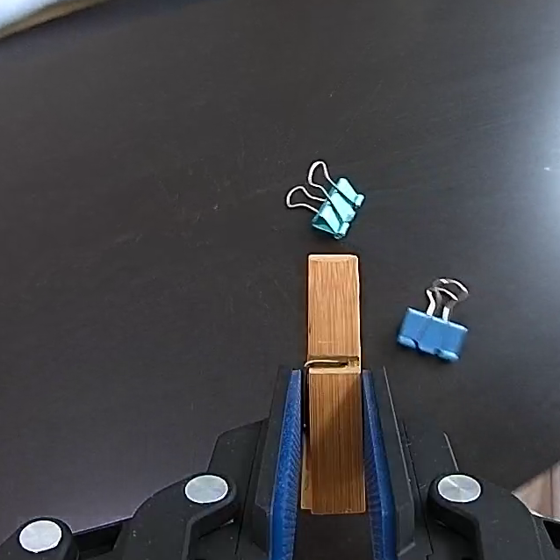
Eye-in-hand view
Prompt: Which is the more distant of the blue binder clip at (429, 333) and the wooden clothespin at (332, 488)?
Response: The blue binder clip

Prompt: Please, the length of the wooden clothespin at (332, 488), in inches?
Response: Around 2.3 in

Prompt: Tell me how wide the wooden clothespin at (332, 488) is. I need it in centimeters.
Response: Around 1.2 cm

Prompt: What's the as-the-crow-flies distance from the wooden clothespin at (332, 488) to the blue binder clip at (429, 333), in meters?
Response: Around 0.119 m

